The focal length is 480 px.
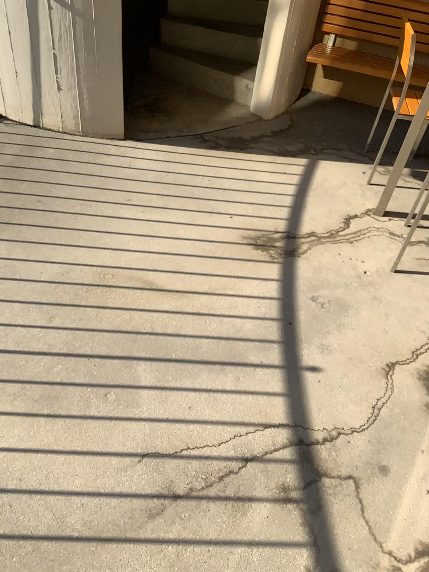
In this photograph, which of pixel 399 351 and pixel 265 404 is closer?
pixel 265 404

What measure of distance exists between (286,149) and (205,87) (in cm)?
98

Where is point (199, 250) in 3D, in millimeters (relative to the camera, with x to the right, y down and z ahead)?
(-80, -165, 2312)

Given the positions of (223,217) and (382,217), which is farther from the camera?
(382,217)

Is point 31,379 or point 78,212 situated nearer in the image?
point 31,379

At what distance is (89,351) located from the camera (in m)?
1.80

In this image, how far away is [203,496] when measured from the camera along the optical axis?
1.45m

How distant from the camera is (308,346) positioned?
1944mm

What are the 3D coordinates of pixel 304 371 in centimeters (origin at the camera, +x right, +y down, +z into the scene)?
(34, 33, 185)

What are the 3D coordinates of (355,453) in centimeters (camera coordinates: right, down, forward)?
(47, 57, 162)

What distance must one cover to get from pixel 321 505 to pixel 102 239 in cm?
149

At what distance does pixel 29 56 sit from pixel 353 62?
7.27 ft

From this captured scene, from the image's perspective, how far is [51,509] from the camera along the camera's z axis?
1371mm

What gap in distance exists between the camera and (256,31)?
12.2 ft

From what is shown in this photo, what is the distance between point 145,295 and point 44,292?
0.41 meters

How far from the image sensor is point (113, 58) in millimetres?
2682

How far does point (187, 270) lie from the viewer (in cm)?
220

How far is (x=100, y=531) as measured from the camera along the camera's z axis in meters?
1.34

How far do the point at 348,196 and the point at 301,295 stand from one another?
971mm

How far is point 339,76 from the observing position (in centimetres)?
365

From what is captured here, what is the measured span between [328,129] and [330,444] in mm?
2556

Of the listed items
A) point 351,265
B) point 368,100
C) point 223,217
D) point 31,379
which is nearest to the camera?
point 31,379

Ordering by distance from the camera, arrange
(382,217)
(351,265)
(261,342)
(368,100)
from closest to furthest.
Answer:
1. (261,342)
2. (351,265)
3. (382,217)
4. (368,100)
